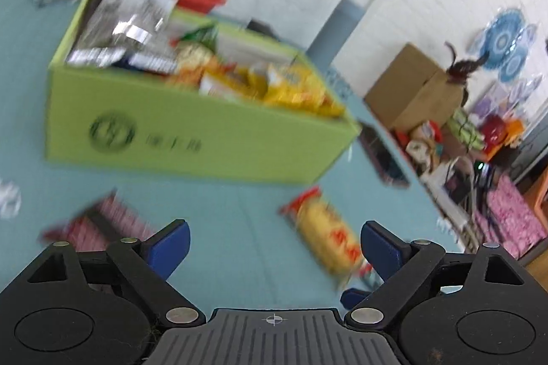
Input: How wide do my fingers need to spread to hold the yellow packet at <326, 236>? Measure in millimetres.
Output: The yellow packet at <326, 236> has a width of 45mm.
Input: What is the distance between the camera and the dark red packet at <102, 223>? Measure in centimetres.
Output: In camera coordinates, the dark red packet at <102, 223> has a depth of 17.1cm.
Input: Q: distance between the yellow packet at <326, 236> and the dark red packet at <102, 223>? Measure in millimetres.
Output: The distance of the yellow packet at <326, 236> from the dark red packet at <102, 223> is about 195mm.
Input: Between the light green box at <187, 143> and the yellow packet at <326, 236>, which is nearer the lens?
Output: Between the yellow packet at <326, 236> and the light green box at <187, 143>, the lens is nearest to the light green box.
